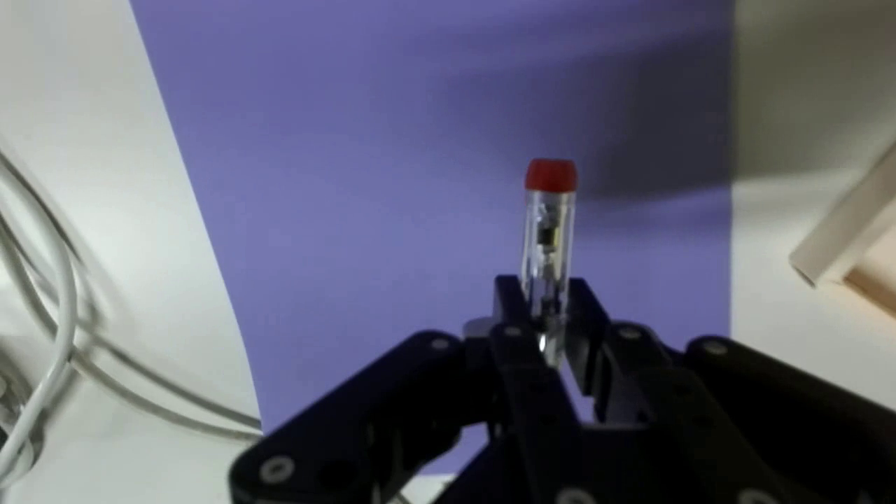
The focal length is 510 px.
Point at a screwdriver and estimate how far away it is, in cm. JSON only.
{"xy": [549, 224], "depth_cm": 15.2}
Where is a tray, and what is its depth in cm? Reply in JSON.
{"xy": [836, 244], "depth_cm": 20.5}
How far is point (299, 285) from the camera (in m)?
0.281
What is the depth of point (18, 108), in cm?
27.4
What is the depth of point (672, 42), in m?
0.209
